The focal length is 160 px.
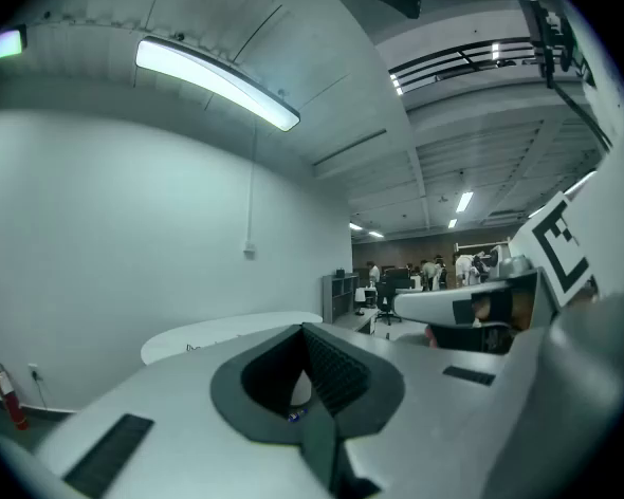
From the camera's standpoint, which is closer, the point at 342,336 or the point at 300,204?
the point at 342,336

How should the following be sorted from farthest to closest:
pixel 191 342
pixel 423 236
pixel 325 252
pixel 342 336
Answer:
pixel 423 236 > pixel 325 252 > pixel 191 342 > pixel 342 336

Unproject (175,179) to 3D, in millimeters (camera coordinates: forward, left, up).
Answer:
(857, 977, 506)

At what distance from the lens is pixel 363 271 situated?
14.882 feet

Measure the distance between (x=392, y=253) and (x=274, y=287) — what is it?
4948 mm

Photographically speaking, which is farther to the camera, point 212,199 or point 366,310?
point 366,310

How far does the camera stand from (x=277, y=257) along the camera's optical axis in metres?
1.551

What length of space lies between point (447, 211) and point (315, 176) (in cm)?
438.9

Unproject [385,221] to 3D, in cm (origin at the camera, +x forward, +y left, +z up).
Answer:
(484.4, -235.0, 88.3)

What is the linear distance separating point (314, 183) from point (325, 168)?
0.254m

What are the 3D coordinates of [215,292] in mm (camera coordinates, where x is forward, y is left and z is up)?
(1058, 721, -328)

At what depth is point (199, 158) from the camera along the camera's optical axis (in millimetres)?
990

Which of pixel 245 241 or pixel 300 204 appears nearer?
pixel 245 241

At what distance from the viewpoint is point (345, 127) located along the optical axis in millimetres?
1469

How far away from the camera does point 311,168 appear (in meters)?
2.133

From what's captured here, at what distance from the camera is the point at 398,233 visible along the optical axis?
5.123 m

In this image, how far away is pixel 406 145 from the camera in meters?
1.435

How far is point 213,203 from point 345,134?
158.4 cm

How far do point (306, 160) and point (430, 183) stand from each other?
2.405 m

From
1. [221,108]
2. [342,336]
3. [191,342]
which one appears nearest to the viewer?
[342,336]

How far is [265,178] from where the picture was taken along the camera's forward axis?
4.932 ft

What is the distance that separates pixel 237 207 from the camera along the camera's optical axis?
1.254 m

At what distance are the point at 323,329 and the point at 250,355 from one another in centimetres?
5.0
